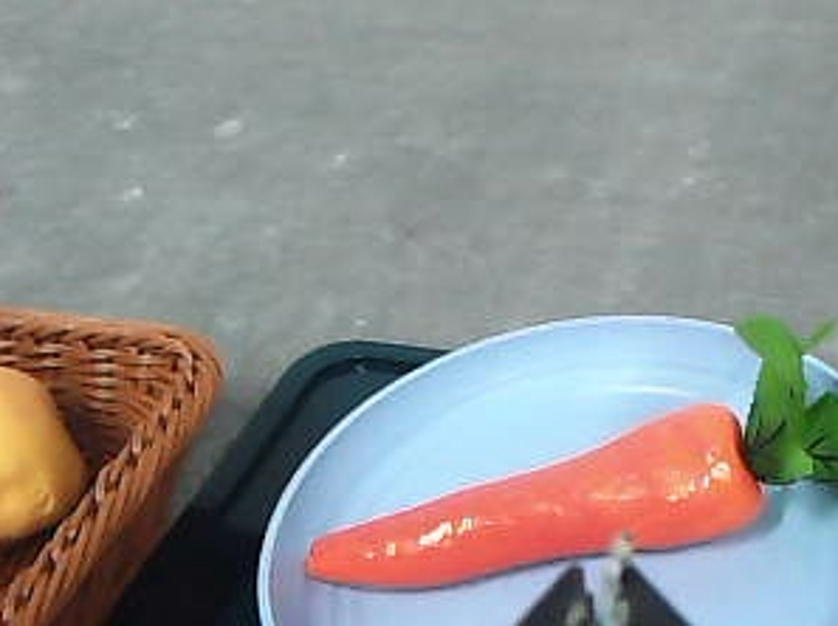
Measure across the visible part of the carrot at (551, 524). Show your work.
Physical span ≈ 11.6 cm
Opposite edges: (379, 586), (743, 456)
Apparent span = √((743 - 379)² + (586 - 456)²) = 387 px
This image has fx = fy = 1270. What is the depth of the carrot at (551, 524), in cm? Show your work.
Depth = focal length × physical span / apparent span = 1270 × 11.6 / 387 = 38.1 cm
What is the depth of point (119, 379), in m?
0.428
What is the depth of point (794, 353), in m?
0.371
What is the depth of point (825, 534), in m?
0.392
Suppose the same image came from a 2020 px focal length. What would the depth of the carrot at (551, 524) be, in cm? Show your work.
Depth = focal length × physical span / apparent span = 2020 × 11.6 / 387 = 60.5 cm
